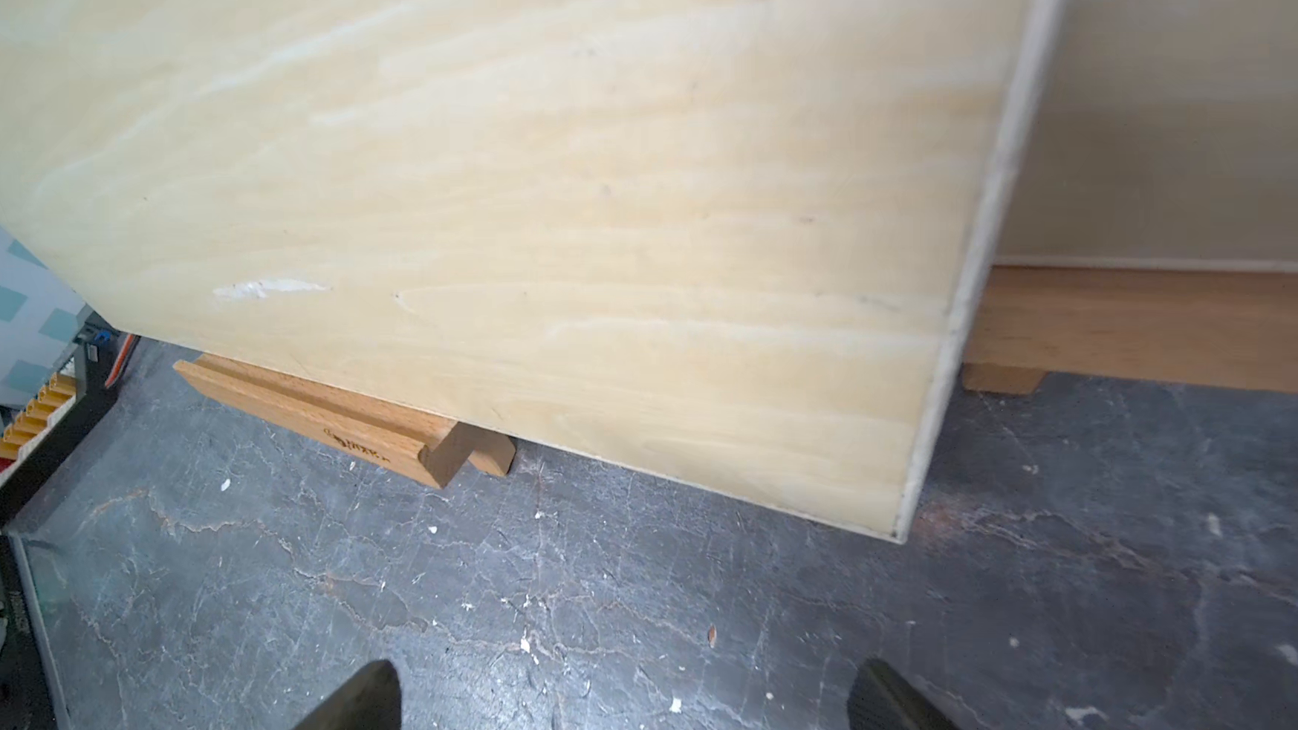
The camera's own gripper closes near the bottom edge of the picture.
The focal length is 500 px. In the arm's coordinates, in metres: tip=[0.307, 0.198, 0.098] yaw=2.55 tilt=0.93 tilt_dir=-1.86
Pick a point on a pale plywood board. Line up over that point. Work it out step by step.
Pale plywood board: at (617, 223)
Going straight down, the gripper lands at: (730, 681)
Offset right in the image ≈ 0.013 m, after correcting for the viewing angle (in raw pixels, the point is left of the landing spot)
Offset up in the image ≈ 0.072 m
Image right, in the arm's axes = (cos(yaw), sin(yaw)) = (cos(2.55), sin(2.55)) = (-0.830, 0.558)
Image up, in the arm's axes = (-sin(yaw), cos(yaw)) = (-0.558, -0.830)
Move = offset right · image right + offset up · image up = 0.013 · (-0.830, 0.558) + 0.072 · (-0.558, -0.830) = (-0.051, -0.053) m
Target = tip + move = (0.307, 0.198) + (-0.051, -0.053) = (0.256, 0.145) m
Length of the move = √((-0.051)² + (-0.053)²) = 0.074 m
Already lined up (within 0.02 m)? 0.074 ≥ 0.02, so no
